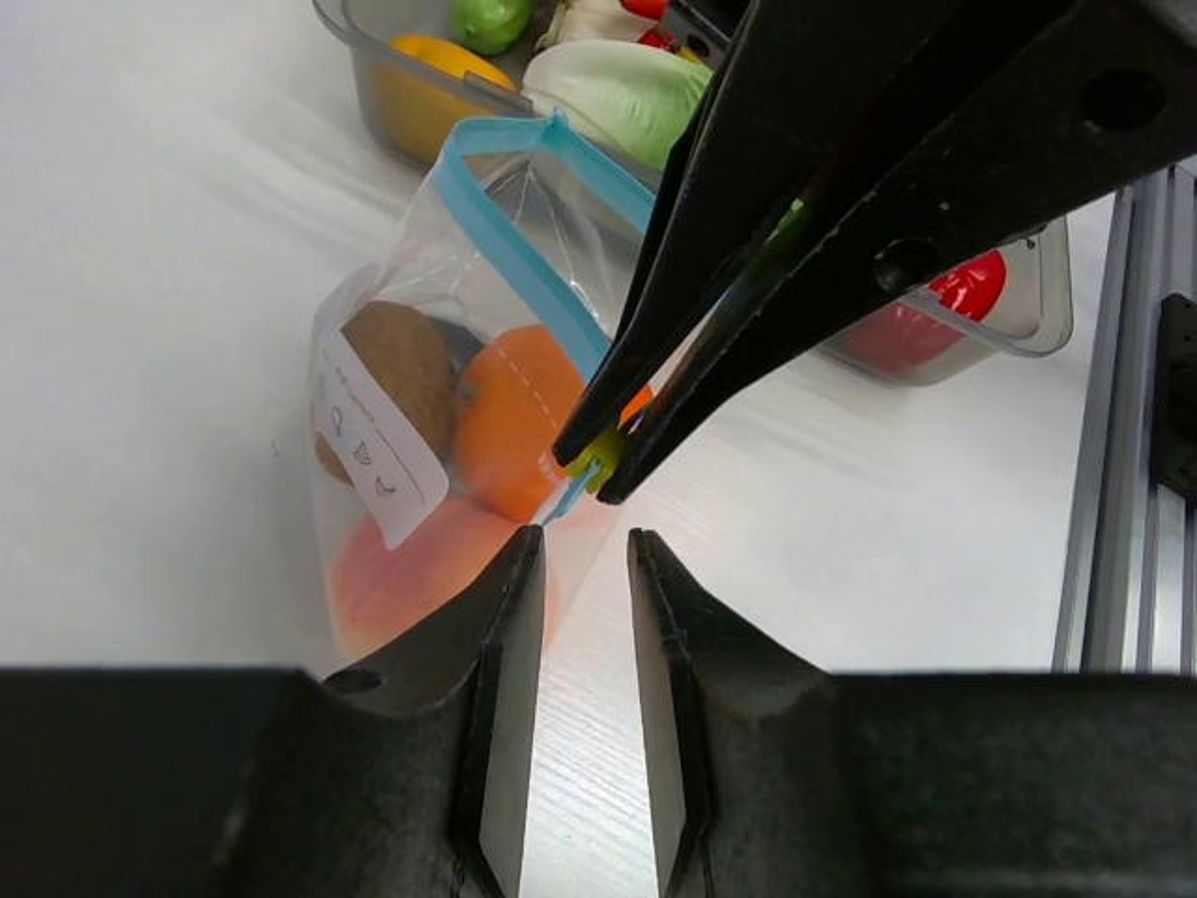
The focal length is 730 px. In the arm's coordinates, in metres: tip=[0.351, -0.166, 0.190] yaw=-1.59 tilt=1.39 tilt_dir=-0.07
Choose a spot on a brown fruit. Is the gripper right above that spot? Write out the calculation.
Brown fruit: at (399, 360)
Where the gripper would land: (476, 710)
Offset right in the image ≈ -0.048 m
Offset up in the image ≈ 0.082 m
Image right, in the arm's axes = (cos(yaw), sin(yaw)) = (cos(-1.59), sin(-1.59)) = (-0.019, -1.000)
Image up, in the arm's axes = (-sin(yaw), cos(yaw)) = (1.000, -0.019)
Move = offset right × image right + offset up × image up = -0.048 × (-0.019, -1.000) + 0.082 × (1.000, -0.019) = (0.083, 0.046) m
Goal = tip + move = (0.351, -0.166) + (0.083, 0.046) = (0.434, -0.120) m
Length of the move = √(0.083² + 0.046²) = 0.095 m
Lined up (within 0.02 m)? 0.095 ≥ 0.02, so no
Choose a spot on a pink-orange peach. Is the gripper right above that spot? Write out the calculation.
Pink-orange peach: at (403, 562)
Where the gripper would land: (476, 710)
Offset right in the image ≈ -0.037 m
Offset up in the image ≈ 0.025 m
Image right, in the arm's axes = (cos(yaw), sin(yaw)) = (cos(-1.59), sin(-1.59)) = (-0.019, -1.000)
Image up, in the arm's axes = (-sin(yaw), cos(yaw)) = (1.000, -0.019)
Move = offset right × image right + offset up × image up = -0.037 × (-0.019, -1.000) + 0.025 × (1.000, -0.019) = (0.026, 0.037) m
Goal = tip + move = (0.351, -0.166) + (0.026, 0.037) = (0.377, -0.129) m
Length of the move = √(0.026² + 0.037²) = 0.045 m
Lined up (within 0.02 m)? 0.045 ≥ 0.02, so no
